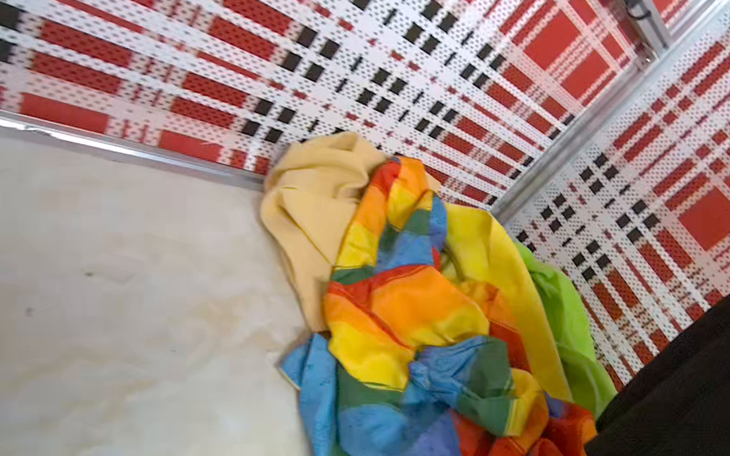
Operator: Compared with the spot at pixel (154, 207), is the spot at pixel (631, 30) closer to the camera?
Robot: no
Operator: What's the camera depth reading for the spot at pixel (68, 137) in millimetres?
Robot: approximately 503 millimeters
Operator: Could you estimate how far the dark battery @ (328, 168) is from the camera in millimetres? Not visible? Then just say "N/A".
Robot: N/A
